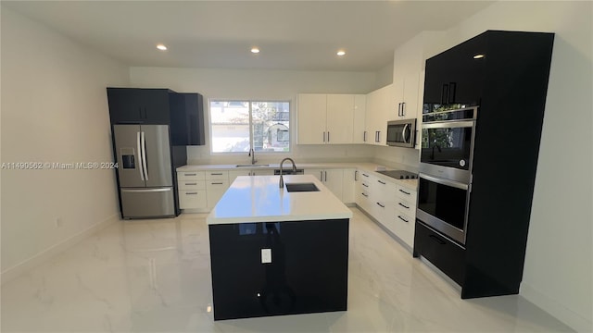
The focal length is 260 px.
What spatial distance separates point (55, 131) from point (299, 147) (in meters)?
3.71

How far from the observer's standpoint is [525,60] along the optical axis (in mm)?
2018

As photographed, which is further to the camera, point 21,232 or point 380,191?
point 380,191

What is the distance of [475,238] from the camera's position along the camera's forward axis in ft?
7.18

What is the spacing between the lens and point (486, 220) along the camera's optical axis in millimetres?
2170

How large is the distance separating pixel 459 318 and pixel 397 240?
145cm

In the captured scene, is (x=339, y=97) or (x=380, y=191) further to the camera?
(x=339, y=97)

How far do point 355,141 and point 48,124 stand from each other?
4494 mm

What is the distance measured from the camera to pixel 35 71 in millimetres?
2846

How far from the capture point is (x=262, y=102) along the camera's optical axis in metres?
5.12

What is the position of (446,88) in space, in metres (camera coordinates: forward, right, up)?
(2.38, 1.39, 0.73)

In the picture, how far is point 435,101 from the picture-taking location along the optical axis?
254 cm

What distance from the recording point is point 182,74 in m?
4.82

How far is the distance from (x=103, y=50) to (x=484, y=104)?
486 cm

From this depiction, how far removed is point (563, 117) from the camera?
6.37 feet

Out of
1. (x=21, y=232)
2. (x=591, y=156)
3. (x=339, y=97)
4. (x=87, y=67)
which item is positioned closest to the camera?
(x=591, y=156)

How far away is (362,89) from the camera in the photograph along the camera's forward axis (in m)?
5.25

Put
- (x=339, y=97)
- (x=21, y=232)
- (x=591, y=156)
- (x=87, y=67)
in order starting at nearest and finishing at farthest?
(x=591, y=156)
(x=21, y=232)
(x=87, y=67)
(x=339, y=97)

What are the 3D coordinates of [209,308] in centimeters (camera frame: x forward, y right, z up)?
(215, -73, -120)

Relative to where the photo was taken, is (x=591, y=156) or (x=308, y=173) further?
(x=308, y=173)

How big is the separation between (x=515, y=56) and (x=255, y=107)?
4.03 m

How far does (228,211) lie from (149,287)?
52.0 inches

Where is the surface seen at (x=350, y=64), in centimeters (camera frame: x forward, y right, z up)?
(457, 97, 183)
